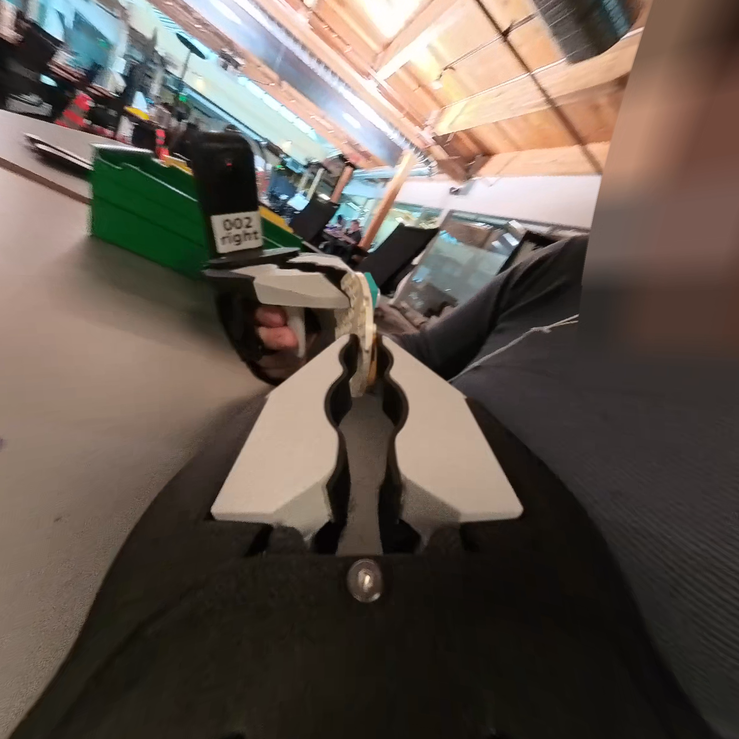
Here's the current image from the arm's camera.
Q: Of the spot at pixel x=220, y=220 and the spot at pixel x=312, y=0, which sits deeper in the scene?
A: The spot at pixel x=312, y=0
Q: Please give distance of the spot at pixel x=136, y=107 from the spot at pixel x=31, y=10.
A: 1.55 m
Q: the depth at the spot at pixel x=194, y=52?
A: 4.30 m
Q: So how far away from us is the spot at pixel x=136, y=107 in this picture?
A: 4.24 m
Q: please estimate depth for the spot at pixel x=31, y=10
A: 3.96 m
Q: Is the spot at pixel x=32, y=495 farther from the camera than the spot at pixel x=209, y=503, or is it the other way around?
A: The spot at pixel x=32, y=495
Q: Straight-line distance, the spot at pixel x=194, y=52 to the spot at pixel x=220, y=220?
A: 6.34 m
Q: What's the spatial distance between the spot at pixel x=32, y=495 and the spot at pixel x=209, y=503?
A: 0.14 m
